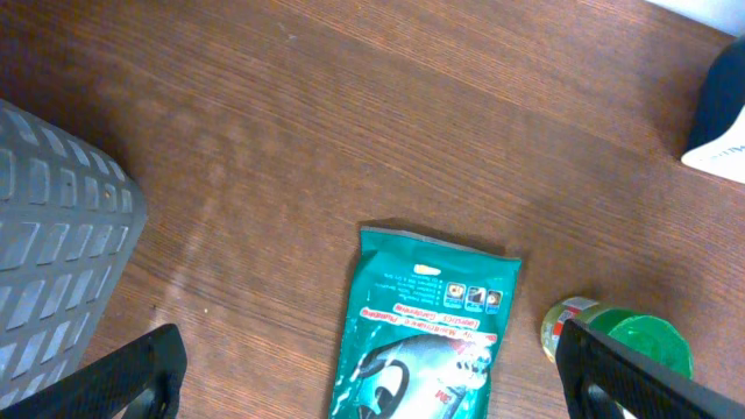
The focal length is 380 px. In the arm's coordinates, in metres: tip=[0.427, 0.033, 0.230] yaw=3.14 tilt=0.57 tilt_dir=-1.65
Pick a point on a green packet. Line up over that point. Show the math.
Green packet: pixel (433, 286)
Going straight down, the gripper lands at: (359, 278)
Offset right in the picture ≈ 0.061 m
Offset up in the picture ≈ -0.005 m
Picture right, in the arm's axes = (cos(yaw), sin(yaw)) = (cos(3.14), sin(3.14)) = (-1.000, 0.002)
Picture up, in the arm's axes = (-sin(yaw), cos(yaw)) = (-0.002, -1.000)
Move = offset right × picture right + offset up × picture up = 0.061 × (-1.000, 0.002) + (-0.005) × (-0.002, -1.000) = (-0.061, 0.005) m
Goal = tip + move = (0.427, 0.033) + (-0.061, 0.005) = (0.366, 0.038) m
Distance to move = √((-0.061)² + 0.005²) = 0.061 m
Lined up to begin with (within 0.02 m)? 0.061 ≥ 0.02, so no
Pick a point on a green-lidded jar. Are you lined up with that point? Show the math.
Green-lidded jar: pixel (634, 327)
Going straight down, the gripper lands at: (359, 278)
Offset right in the picture ≈ 0.187 m
Offset up in the picture ≈ -0.028 m
Picture right, in the arm's axes = (cos(yaw), sin(yaw)) = (cos(3.14), sin(3.14)) = (-1.000, 0.002)
Picture up, in the arm's axes = (-sin(yaw), cos(yaw)) = (-0.002, -1.000)
Move = offset right × picture right + offset up × picture up = 0.187 × (-1.000, 0.002) + (-0.028) × (-0.002, -1.000) = (-0.187, 0.028) m
Goal = tip + move = (0.427, 0.033) + (-0.187, 0.028) = (0.240, 0.061) m
Distance to move = √((-0.187)² + 0.028²) = 0.189 m
Lined up (within 0.02 m)? 0.189 ≥ 0.02, so no
